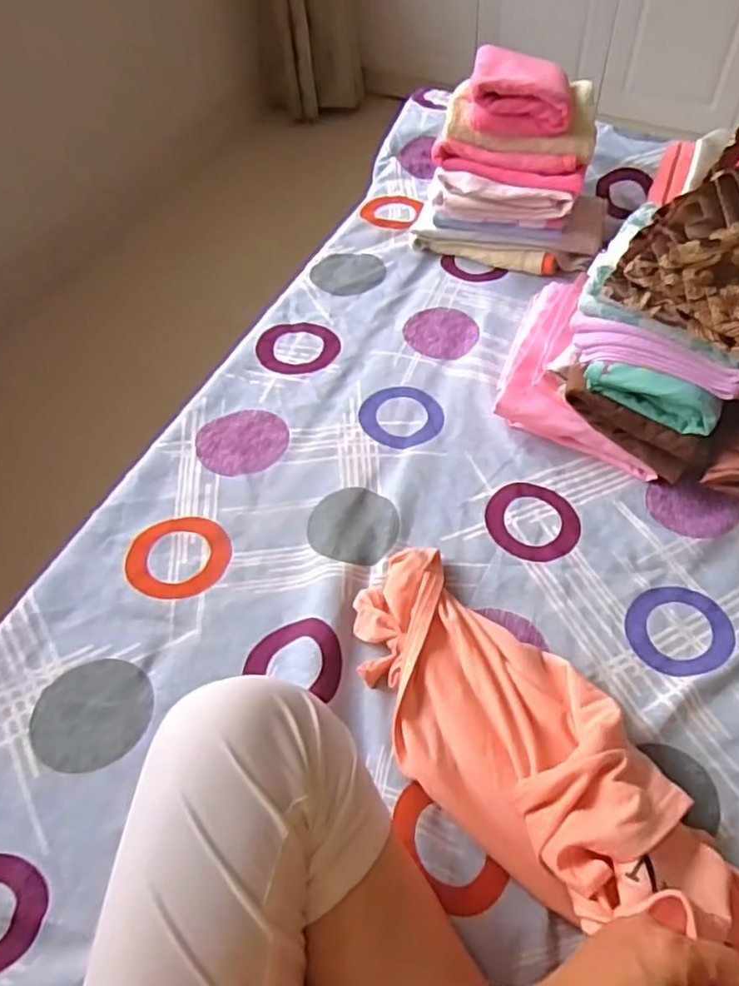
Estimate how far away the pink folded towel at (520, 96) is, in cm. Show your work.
Edges: (469, 90), (571, 90)
Actual size ≈ 12.3 cm
Size in the image = 571 - 469 = 102 px
Focal length ≈ 650 px
Depth = focal length × actual size / size in the image = 650 × 12.3 / 102 = 78.4 cm
